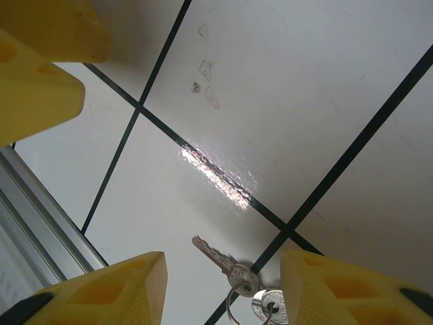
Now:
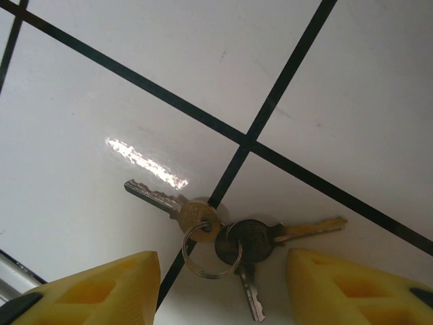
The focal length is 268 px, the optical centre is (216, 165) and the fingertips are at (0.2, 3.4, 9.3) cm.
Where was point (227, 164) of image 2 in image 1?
[270, 242]
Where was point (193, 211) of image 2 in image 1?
[239, 272]
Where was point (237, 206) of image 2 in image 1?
[272, 277]
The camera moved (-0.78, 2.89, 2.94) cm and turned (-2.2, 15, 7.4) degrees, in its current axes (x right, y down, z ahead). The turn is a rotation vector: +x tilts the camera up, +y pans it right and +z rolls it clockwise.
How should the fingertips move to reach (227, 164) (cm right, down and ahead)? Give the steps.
Match in image 1: (270, 242)
Lens distortion: small
Without the rotation = (270, 242) rotated by (2.2, -15, -7.4) degrees = (208, 227)
Disparity in y = 227 - 164 = 63 px
Pixels from centre = 227 - 165 = 62 px
Depth = (focal length * move down - pixels from centre * move ahead) / disparity = (268 * 2.89 - 62 * 2.94) / 63 = (774.52 - 182.28) / 63 = 592.24 / 63 = 9.4 cm
Right of the camera = (x - centre x) * depth / focal length = (227 - 216) * 9.4 / 268 = 0.4 cm
Down from the camera = (y - centre y) * depth / focal length = (164 - 165) * 9.4 / 268 = 0.0 cm
Offset = (right, down, depth) - fingertips = (0.4, 0.0, 9.4) - (0.2, 3.4, 9.3) = (0.2, -3.4, 0.1) cm
Is that point where the fingertips would close? no
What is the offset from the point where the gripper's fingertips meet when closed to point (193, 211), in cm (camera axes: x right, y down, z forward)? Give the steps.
Match in image 1: (239, 272)
Lens distortion: small
Without the rotation = (239, 272) rotated by (2.2, -15, -7.4) degrees = (182, 261)
Disparity in y = 261 - 211 = 50 px
Pixels from centre = 261 - 165 = 96 px
Depth = (focal length * move down - pixels from centre * move ahead) / disparity = (268 * 2.89 - 96 * 2.94) / 50 = (774.52 - 282.24) / 50 = 492.28 / 50 = 9.8 cm
Right of the camera = (x - centre x) * depth / focal length = (193 - 216) * 9.8 / 268 = -0.8 cm
Down from the camera = (y - centre y) * depth / focal length = (211 - 165) * 9.8 / 268 = 1.7 cm
Offset = (right, down, depth) - fingertips = (-0.8, 1.7, 9.8) - (0.2, 3.4, 9.3) = (-1.0, -1.7, 0.5) cm
Is that point where the fingertips would close? maybe
